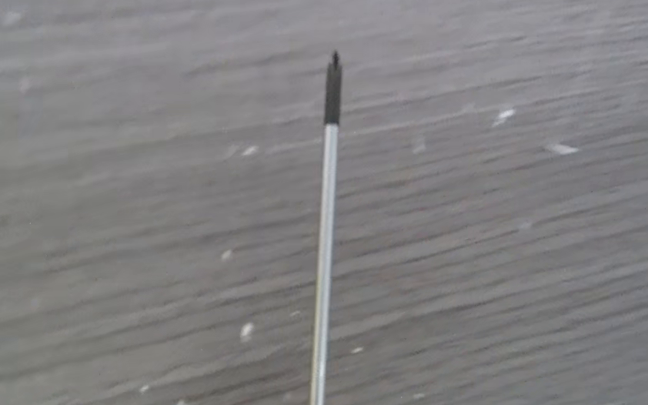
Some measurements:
Point 68,166 is at a depth of 4.6 inches.
The distance from the camera to point 192,167 is 4.7 inches.
Point 502,147 sits 5.0 inches from the camera.
The estimated distance from point 502,147 to point 342,7 is 2.0 inches.
The distance of point 68,166 from point 77,197 is about 0.3 inches.
The estimated depth of point 175,184 from the camera is 4.7 inches.
